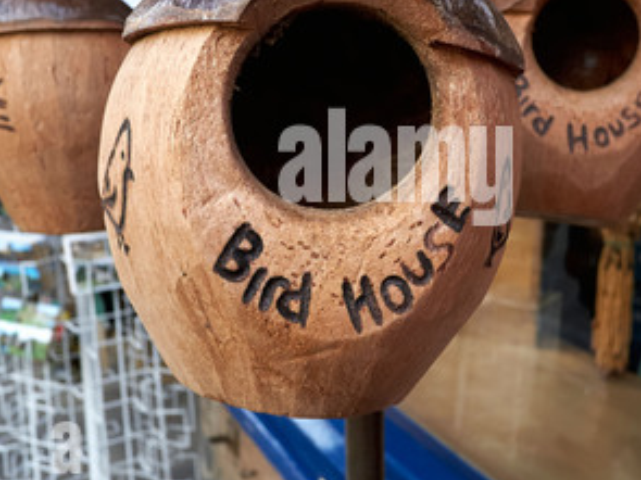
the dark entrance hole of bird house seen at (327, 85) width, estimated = 0.062 metres.
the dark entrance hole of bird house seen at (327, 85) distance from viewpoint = 0.333 metres.
